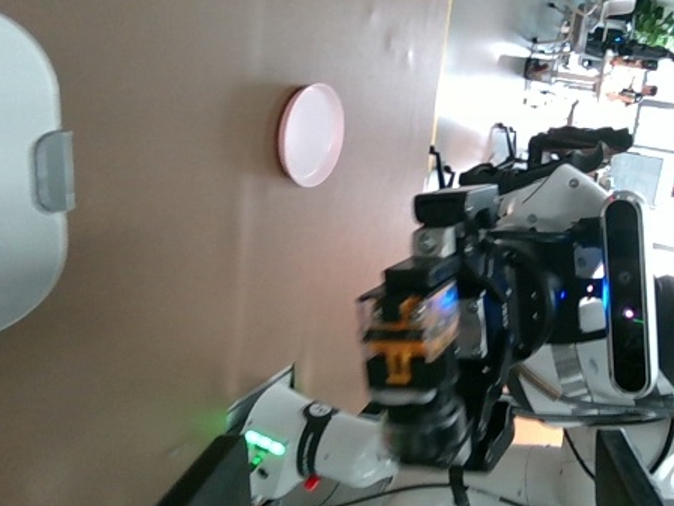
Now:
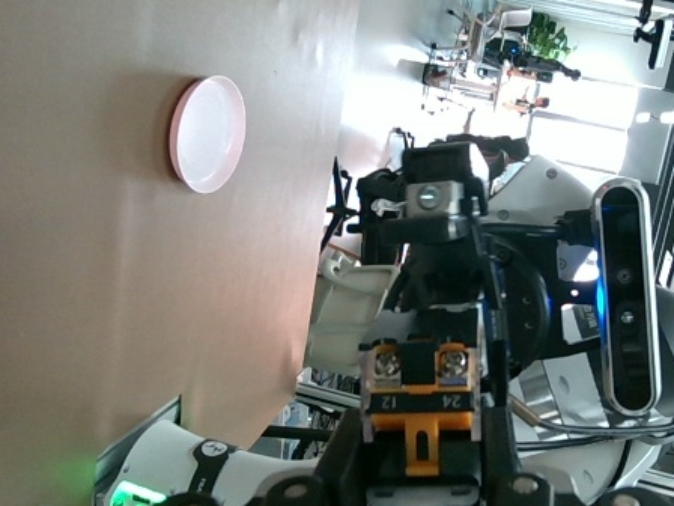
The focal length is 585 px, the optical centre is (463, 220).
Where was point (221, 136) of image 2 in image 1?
[323, 136]
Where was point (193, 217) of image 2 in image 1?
[300, 208]
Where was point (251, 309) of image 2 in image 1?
[354, 292]
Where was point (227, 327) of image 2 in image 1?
[333, 307]
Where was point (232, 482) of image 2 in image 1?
[334, 439]
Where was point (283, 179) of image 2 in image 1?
[380, 174]
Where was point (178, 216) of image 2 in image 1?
[287, 207]
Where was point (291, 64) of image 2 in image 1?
[384, 68]
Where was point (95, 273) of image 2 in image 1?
[221, 254]
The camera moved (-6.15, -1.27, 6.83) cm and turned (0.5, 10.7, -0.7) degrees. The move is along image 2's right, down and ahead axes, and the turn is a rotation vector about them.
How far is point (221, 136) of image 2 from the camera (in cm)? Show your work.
Match in image 1: (323, 136)
Lens distortion: small
With the camera's turn undone = (323, 136) rotated by (-0.5, -10.7, 0.7) degrees = (202, 133)
Disparity in x = 202 − 221 = -19 px
Pixels from centre = 202 − 463 = -261 px
Depth = (focal length × move right − pixels from centre × move ahead) ÷ disparity = (585 × (-6.15) − (-261) × 6.83) ÷ (-19) = (-3597.75 − (-1782.63)) ÷ (-19) = -1815.12 ÷ (-19) = 95.5 cm
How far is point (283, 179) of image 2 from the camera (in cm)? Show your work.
Match in image 1: (380, 174)
Lens distortion: small
With the camera's turn undone = (380, 174) rotated by (-0.5, -10.7, 0.7) degrees = (265, 175)
Disparity in x = 265 − 283 = -18 px
Pixels from centre = 265 − 463 = -198 px
Depth = (focal length × move right − pixels from centre × move ahead) ÷ disparity = (585 × (-6.15) − (-198) × 6.83) ÷ (-18) = (-3597.75 − (-1352.34)) ÷ (-18) = -2245.41 ÷ (-18) = 124.7 cm
